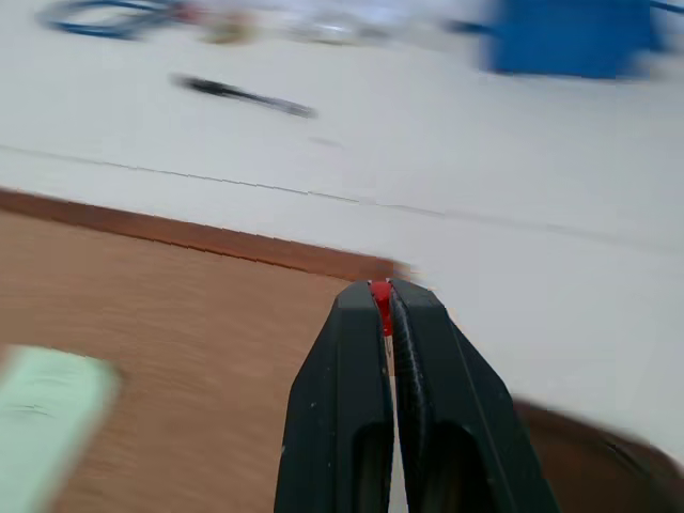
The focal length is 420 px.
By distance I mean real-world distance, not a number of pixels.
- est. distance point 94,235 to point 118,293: 5.5 centimeters.
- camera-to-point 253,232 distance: 26.0 centimeters.
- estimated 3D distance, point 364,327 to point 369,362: 0.9 centimeters.
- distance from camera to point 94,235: 24.8 centimeters.
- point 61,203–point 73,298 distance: 8.8 centimeters.
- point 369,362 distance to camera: 6.6 centimeters.
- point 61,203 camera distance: 26.8 centimeters.
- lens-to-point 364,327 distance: 7.3 centimeters.
